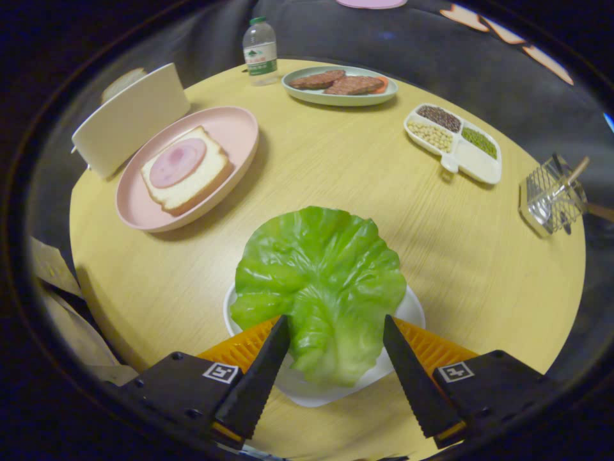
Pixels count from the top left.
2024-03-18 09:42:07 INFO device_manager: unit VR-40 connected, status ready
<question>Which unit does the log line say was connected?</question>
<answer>The log line says unit VR-40 was connected.</answer>
<question>Is the big green leaf at (318, 282) set back farther from the camera than the bean dish at (453, 142)?</question>
<answer>nope</answer>
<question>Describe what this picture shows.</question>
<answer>A two-fingered gripper reaches towards a green leaf on a white plate, on a round table that also holds bread with a pink slice on top, meat patties, a divided dish, a bottle and a toaster.</answer>
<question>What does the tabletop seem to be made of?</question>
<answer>The tabletop seems to be made of light-coloured wood or a wood-look laminate.</answer>
<question>The point at (346, 126) — depth? Measure in centimetres.</question>
<answer>24.2</answer>
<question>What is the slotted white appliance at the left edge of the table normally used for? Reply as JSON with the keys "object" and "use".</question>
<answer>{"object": "toaster", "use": "toasting slices of bread"}</answer>
<question>What's the distance to the point at (413, 194) from the camera position? Measure in centimetres.</question>
<answer>19.4</answer>
<question>distance from camera to the bread at (187, 172)? Measure in centimetres.</question>
<answer>18.9</answer>
